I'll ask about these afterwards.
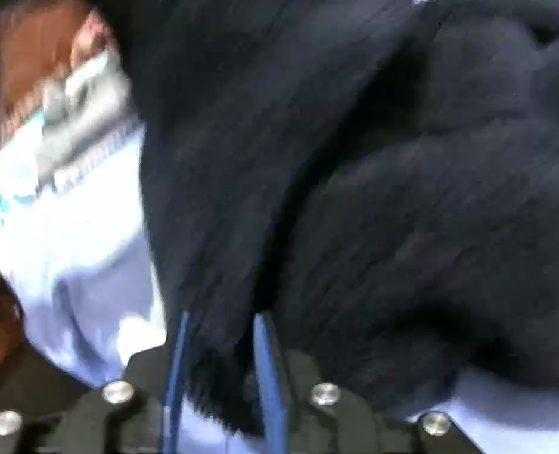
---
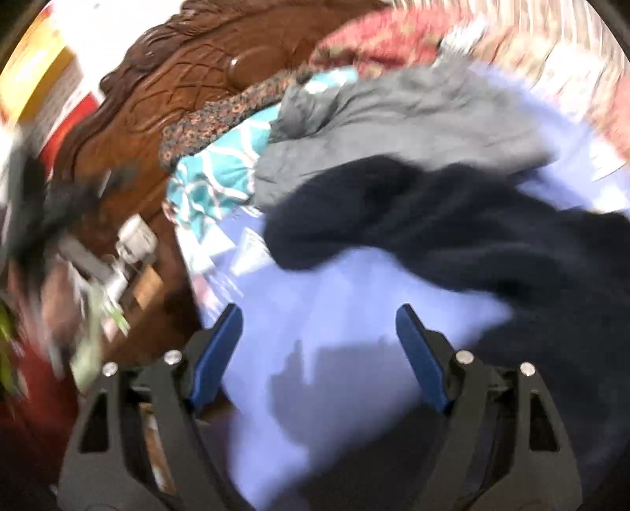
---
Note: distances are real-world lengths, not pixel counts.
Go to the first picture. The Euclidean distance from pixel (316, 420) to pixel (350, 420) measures 0.008 m.
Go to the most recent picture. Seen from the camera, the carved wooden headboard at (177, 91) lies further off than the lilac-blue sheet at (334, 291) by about 0.347 m.
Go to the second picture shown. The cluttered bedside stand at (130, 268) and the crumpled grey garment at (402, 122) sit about 0.727 m from each other.
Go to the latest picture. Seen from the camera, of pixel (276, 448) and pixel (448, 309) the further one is pixel (448, 309).
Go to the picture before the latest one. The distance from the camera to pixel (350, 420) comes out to 0.068 m.
